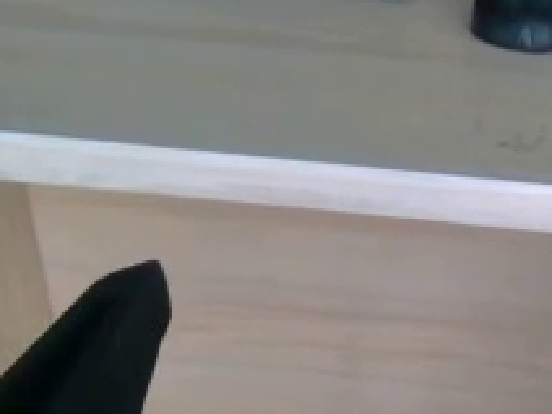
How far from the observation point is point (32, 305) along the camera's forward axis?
93.3 centimetres

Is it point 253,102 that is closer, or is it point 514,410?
point 253,102

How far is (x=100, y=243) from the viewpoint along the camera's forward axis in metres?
0.920

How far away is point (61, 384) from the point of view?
102mm

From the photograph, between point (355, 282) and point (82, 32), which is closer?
point (82, 32)

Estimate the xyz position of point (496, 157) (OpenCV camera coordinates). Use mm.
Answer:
(82, -19, 316)

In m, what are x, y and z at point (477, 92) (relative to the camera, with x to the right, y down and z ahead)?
(0.086, -0.049, 0.365)

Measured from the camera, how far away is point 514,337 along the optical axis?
2.891 feet

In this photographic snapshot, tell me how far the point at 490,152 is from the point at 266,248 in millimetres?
577

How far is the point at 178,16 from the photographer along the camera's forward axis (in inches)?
17.24

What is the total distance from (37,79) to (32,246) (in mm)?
570

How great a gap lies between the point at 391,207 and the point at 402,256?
55.3 cm

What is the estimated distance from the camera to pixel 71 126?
347 millimetres

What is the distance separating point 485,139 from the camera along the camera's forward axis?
1.077ft

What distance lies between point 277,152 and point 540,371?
671 millimetres

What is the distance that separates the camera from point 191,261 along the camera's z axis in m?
0.911

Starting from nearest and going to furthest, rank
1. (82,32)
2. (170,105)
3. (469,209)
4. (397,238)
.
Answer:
(469,209)
(170,105)
(82,32)
(397,238)

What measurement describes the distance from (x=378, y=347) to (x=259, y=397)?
0.160 meters

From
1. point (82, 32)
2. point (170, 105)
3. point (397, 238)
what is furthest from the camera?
point (397, 238)

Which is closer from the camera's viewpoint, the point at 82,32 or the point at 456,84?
the point at 456,84

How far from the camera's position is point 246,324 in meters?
0.939

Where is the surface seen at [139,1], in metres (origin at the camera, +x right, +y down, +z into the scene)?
(-0.064, -0.099, 0.455)

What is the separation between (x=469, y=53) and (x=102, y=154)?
0.572 feet
